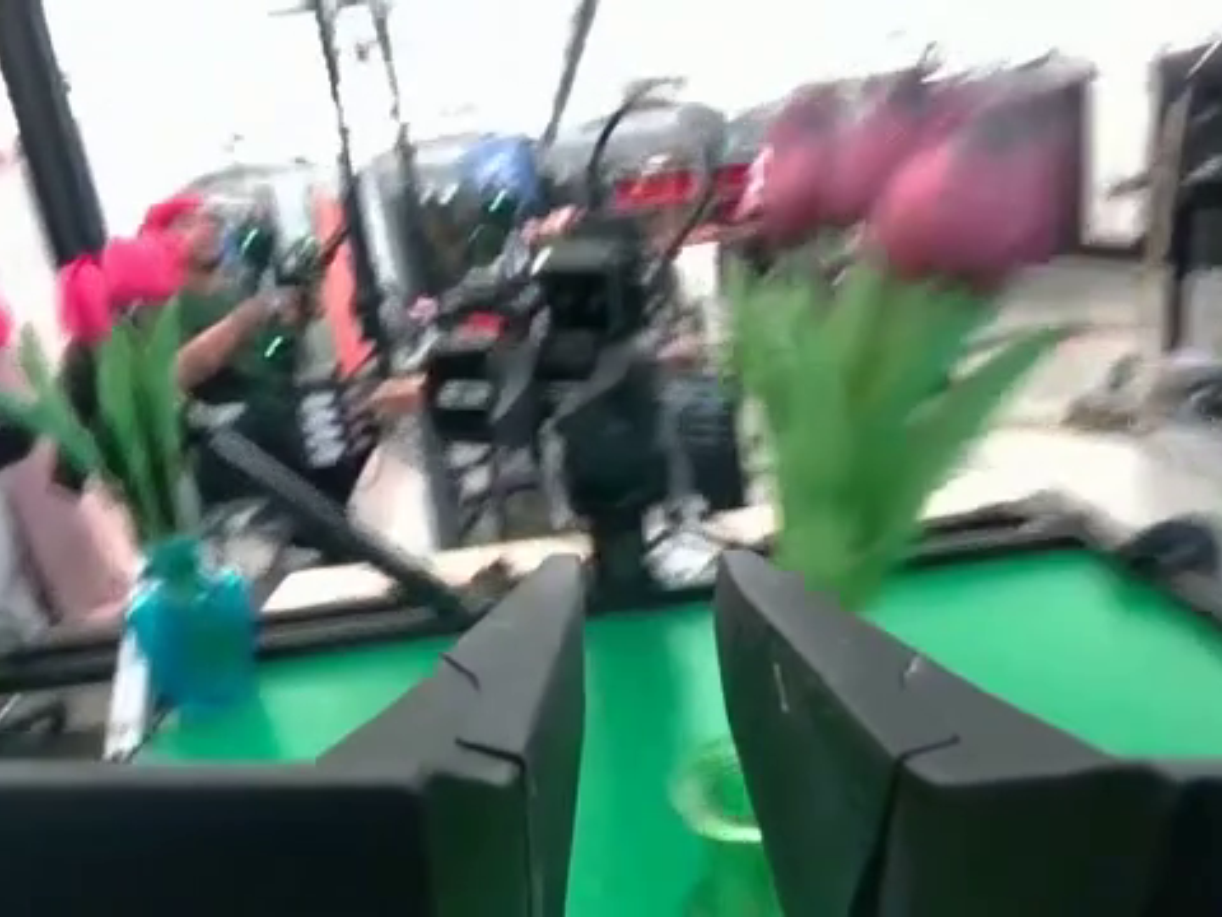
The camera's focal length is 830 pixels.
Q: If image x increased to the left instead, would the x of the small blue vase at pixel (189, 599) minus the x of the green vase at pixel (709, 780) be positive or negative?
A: positive
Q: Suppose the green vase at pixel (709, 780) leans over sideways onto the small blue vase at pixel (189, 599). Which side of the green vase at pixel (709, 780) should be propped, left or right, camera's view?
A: left
